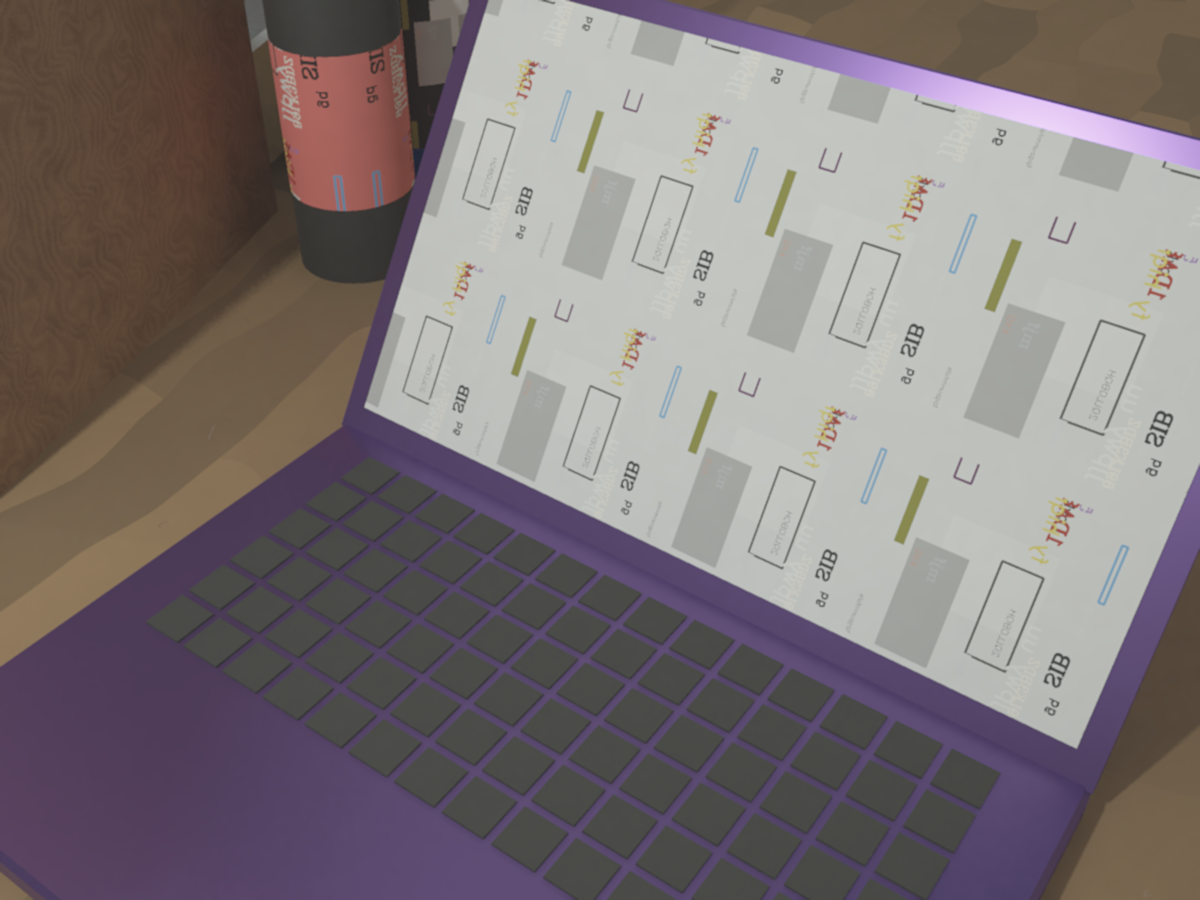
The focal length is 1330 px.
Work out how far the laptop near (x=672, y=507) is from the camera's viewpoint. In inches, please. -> Approx. 18.6 inches
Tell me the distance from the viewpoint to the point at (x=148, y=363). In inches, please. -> Approx. 23.5 inches
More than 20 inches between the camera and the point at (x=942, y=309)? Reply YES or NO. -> NO
